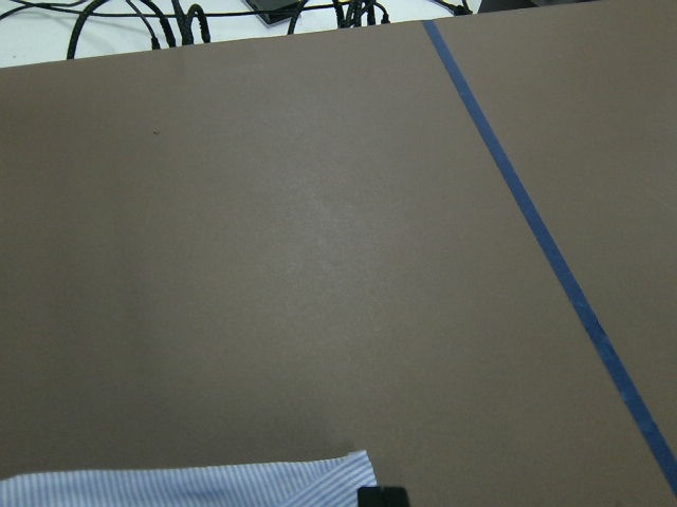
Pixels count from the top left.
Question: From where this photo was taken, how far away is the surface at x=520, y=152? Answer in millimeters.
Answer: Depth: 328 millimeters.

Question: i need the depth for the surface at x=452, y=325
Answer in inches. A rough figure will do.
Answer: About 10 inches from the camera.

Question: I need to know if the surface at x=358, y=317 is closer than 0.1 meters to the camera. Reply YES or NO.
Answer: NO

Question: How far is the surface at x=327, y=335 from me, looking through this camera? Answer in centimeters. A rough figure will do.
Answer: Around 25 centimeters.

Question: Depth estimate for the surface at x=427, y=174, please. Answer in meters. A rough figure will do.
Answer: Around 0.31 meters.

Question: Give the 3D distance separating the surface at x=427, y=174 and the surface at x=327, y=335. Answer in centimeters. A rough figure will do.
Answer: My estimate is 13 centimeters.

